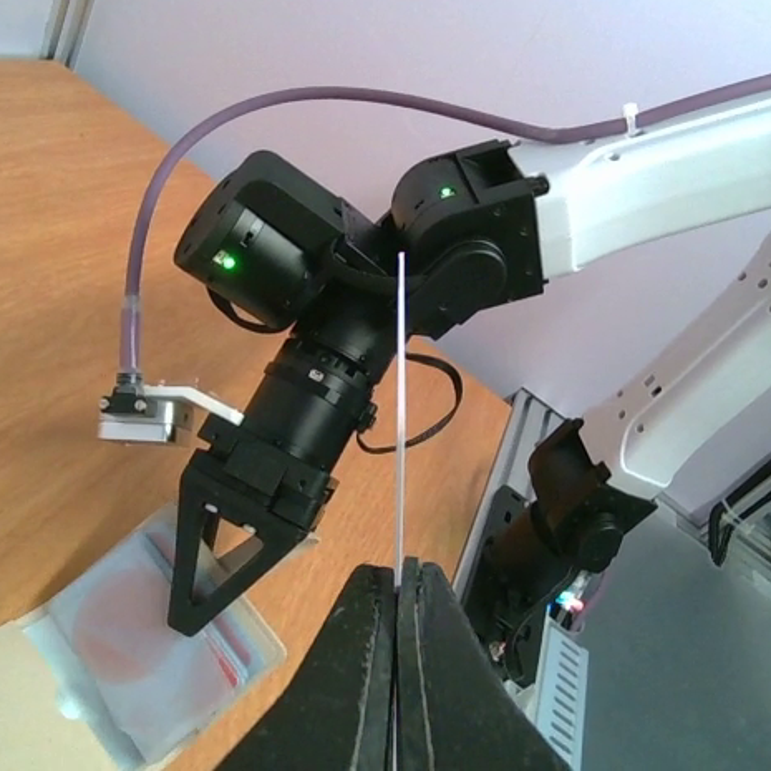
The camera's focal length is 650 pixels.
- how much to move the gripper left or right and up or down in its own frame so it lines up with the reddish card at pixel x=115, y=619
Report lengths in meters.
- It's 0.143 m to the left and 0.186 m down.
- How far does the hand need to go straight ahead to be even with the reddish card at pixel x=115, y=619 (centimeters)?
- About 16.6 cm.
